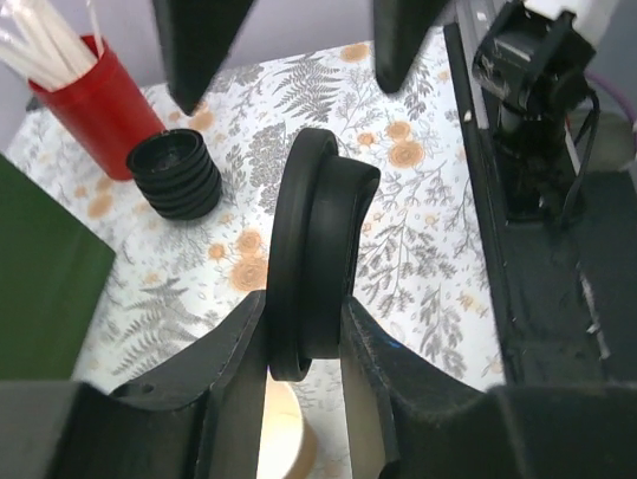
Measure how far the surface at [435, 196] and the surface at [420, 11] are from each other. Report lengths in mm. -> 378 mm.
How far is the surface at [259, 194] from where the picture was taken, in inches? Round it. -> 22 in.
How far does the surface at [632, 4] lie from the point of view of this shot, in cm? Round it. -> 58 cm.
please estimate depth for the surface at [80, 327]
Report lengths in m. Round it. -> 0.49 m.
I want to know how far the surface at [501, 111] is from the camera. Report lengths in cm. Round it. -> 46 cm.
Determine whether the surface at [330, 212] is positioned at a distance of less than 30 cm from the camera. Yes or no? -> Yes.
